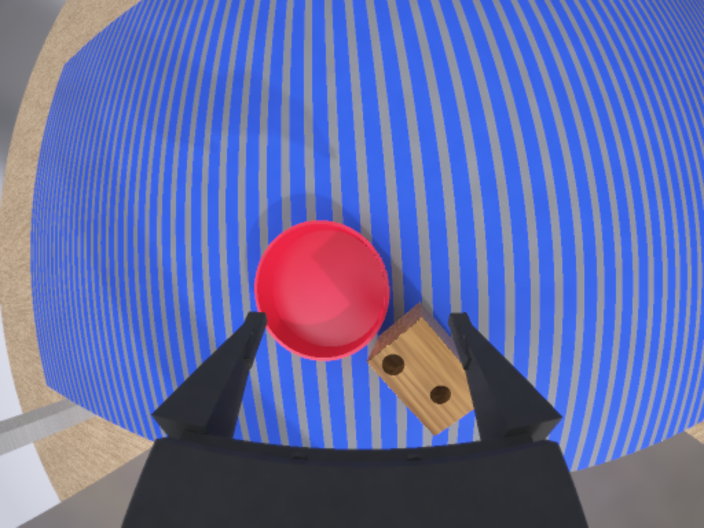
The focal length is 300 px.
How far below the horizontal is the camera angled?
About 78 degrees

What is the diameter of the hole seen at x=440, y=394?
About 15mm

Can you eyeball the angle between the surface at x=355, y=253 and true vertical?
About 90 degrees

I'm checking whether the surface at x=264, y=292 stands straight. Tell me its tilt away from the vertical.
About 7 degrees

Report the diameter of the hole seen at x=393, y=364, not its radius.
About 16mm

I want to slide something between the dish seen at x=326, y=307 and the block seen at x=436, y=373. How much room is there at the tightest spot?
About 5mm

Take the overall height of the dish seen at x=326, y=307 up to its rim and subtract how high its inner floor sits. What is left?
About 26mm

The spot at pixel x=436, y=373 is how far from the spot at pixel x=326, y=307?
About 128mm

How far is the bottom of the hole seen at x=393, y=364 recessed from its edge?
About 18mm

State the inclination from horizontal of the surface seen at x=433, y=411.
About 1 degree

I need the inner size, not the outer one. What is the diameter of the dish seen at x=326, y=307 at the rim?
About 118mm

